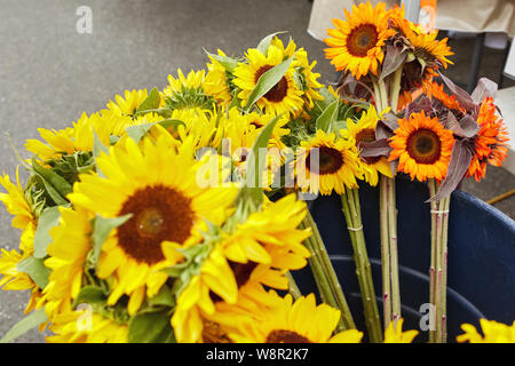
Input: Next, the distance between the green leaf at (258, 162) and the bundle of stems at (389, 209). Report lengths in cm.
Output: 34.6 cm
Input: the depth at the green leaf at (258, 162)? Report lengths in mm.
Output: 865 mm
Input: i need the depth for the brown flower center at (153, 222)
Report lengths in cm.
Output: 80.8 cm
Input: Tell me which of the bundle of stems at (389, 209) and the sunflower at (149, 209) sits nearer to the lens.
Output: the sunflower
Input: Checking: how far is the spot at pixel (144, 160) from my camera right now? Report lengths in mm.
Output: 804 mm
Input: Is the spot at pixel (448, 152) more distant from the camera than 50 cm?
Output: yes
